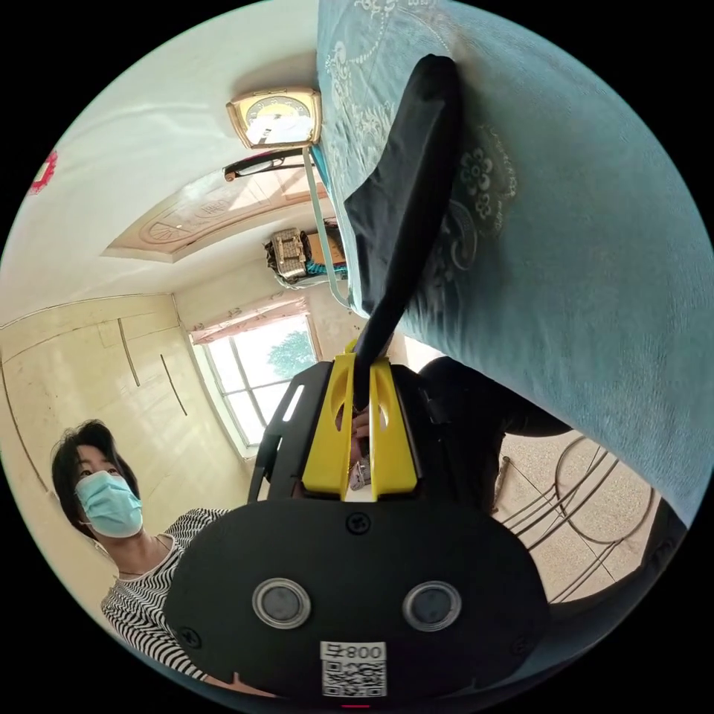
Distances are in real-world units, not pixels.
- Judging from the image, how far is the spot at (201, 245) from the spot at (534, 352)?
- They're about 301.4 cm apart.
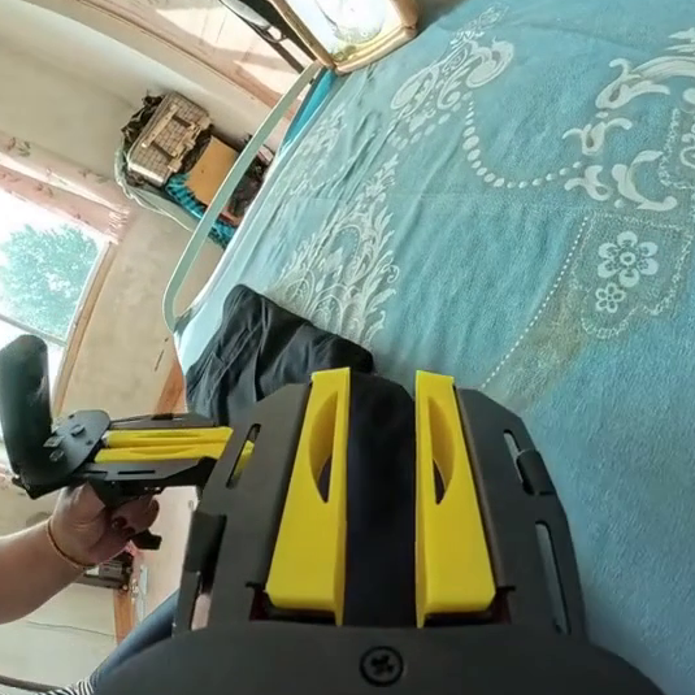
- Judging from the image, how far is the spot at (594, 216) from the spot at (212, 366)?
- They're about 56.9 cm apart.
